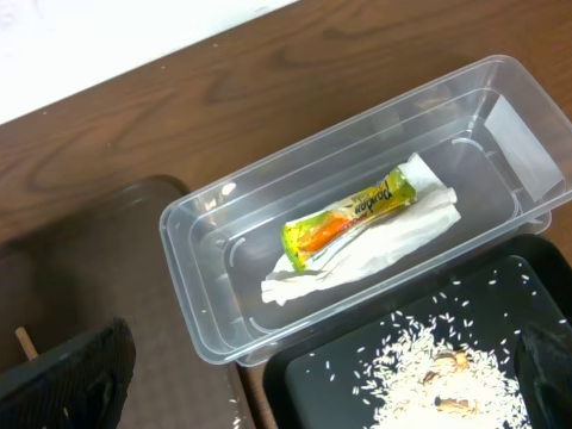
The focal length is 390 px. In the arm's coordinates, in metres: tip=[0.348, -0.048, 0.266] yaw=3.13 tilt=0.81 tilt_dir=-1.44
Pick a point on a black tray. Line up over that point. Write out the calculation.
Black tray: pixel (314, 400)
Where the gripper would land: (364, 362)
Error right in the picture ~ -0.046 m
Error up in the picture ~ -0.033 m
Picture right, in the arm's axes = (cos(yaw), sin(yaw)) = (cos(3.13), sin(3.13)) = (-1.000, 0.012)
Picture up, in the arm's axes = (-sin(yaw), cos(yaw)) = (-0.012, -1.000)
Move = error right * picture right + error up * picture up = -0.046 * (-1.000, 0.012) + (-0.033) * (-0.012, -1.000) = (0.046, 0.032) m
Goal = tip + move = (0.348, -0.048) + (0.046, 0.032) = (0.394, -0.016) m
Length of the move = sqrt(0.046**2 + 0.032**2) = 0.056 m
Lined up to begin with (within 0.02 m)? 0.056 >= 0.02, so no
